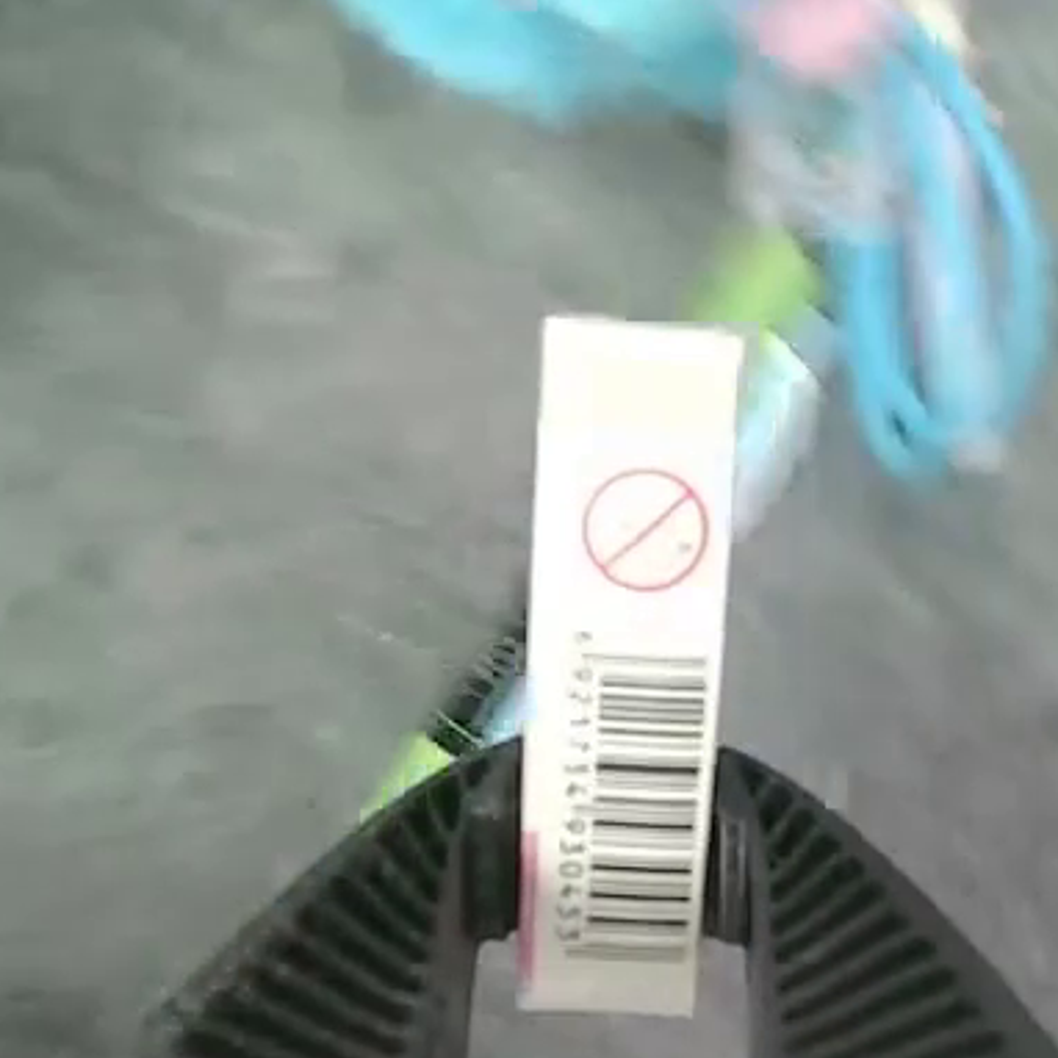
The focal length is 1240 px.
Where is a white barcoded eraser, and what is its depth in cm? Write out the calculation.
Location: (619, 671)
Opposite edges: (607, 1011), (645, 325)
Apparent size = sqrt((645 - 607)^2 + (1011 - 325)^2) = 687 px
Actual size ≈ 6.6 cm
Distance = focal length * actual size / apparent size = 1240 * 6.6 / 687 = 11.9 cm
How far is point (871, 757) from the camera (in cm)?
25.2
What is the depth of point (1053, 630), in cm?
26.1
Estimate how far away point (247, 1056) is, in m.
0.086
